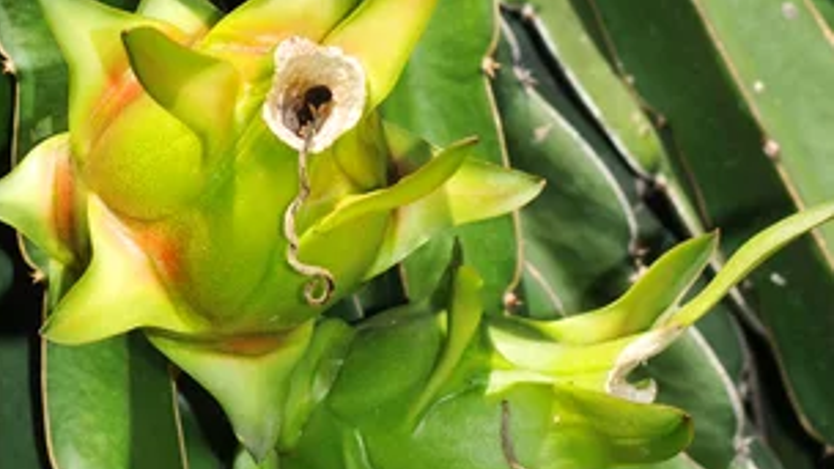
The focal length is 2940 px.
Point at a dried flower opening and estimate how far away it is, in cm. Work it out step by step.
Position in the image: (314, 94)
Edge pixels: (303, 146), (325, 45)
Size in pixels = √((325 − 303)² + (146 − 45)²) = 103 px
True size ≈ 2.1 cm
Distance from the camera = focal length × true size / size in pixels = 2940 × 2.1 / 103 = 59.9 cm
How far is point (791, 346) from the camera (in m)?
0.82
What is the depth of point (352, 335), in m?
0.69
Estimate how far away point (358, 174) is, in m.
0.62
